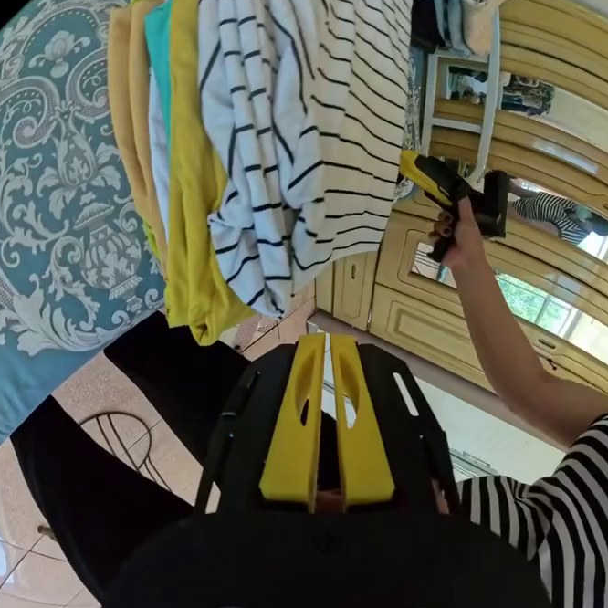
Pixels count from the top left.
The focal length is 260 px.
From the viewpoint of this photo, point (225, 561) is 3.5 centimeters away.
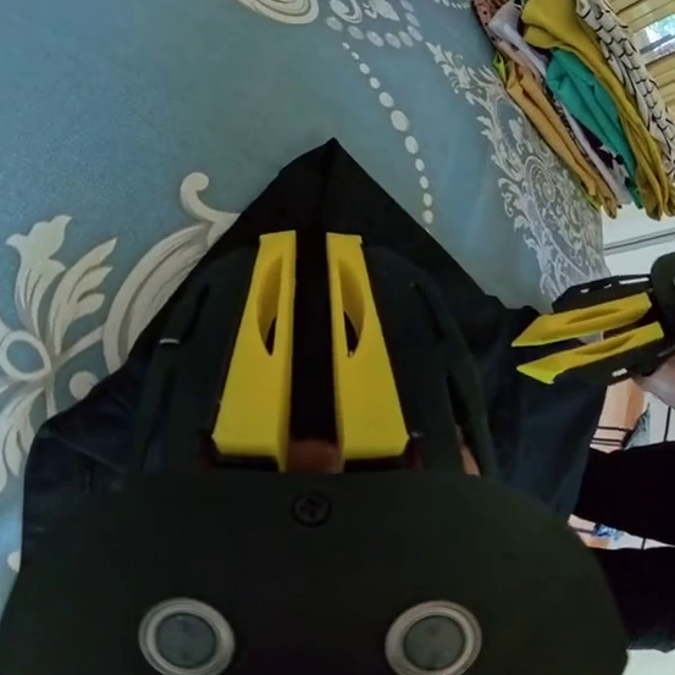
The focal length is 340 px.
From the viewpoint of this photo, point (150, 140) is 12.1 centimeters away.
